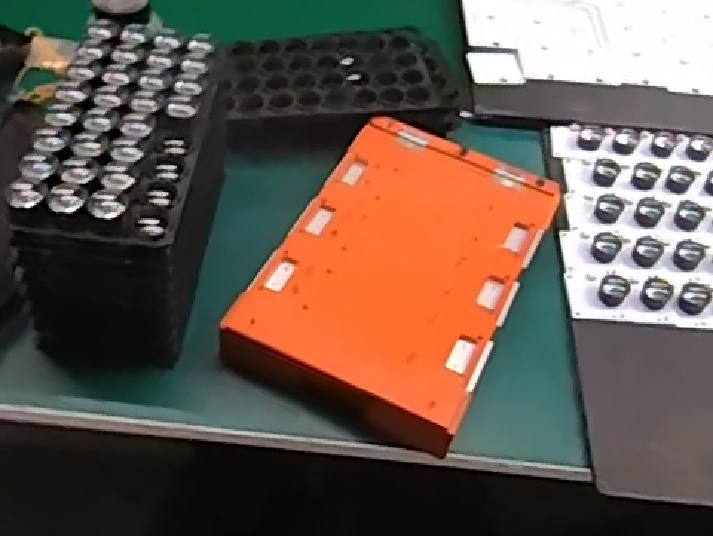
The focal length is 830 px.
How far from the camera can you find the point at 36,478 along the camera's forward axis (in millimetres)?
1222

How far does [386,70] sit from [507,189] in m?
0.154

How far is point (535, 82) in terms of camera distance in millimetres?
779

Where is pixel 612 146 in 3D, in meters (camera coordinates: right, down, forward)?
(0.227, -0.108, 0.742)

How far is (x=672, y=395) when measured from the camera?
1.979 ft

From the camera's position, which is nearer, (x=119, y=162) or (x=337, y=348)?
(x=119, y=162)

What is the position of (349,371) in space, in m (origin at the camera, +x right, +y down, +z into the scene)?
(-0.004, 0.068, 0.542)

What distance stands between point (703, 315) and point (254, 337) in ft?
1.111

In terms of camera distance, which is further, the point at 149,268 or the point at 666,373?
the point at 666,373

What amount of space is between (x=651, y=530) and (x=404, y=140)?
568mm

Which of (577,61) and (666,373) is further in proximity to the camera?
(577,61)

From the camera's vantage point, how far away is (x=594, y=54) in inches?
32.43

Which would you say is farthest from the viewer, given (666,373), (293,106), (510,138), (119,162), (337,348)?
(510,138)

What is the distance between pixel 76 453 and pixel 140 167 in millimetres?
853

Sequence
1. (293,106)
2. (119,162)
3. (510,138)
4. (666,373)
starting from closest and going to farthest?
(119,162)
(666,373)
(293,106)
(510,138)

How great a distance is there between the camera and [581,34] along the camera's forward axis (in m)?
0.842

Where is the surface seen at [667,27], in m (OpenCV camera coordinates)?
(0.323, -0.250, 0.868)

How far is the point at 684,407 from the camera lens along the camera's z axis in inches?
23.56

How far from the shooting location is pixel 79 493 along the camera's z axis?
48.32 inches

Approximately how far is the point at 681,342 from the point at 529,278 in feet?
0.393

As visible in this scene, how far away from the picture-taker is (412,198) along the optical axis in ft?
2.078

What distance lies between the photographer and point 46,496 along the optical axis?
4.004 ft

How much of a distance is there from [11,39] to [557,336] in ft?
1.765
